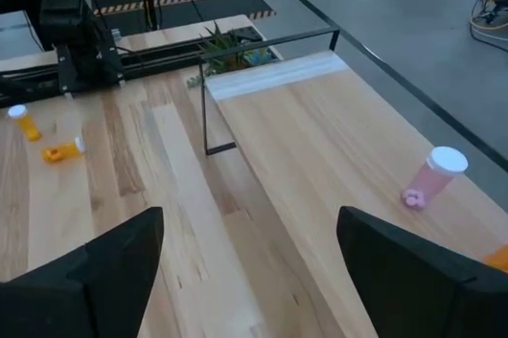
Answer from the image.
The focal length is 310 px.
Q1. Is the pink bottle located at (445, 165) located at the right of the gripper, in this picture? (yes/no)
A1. yes

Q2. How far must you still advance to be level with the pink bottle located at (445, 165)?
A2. 129 mm

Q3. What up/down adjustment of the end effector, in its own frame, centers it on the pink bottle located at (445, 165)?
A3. 26 mm down

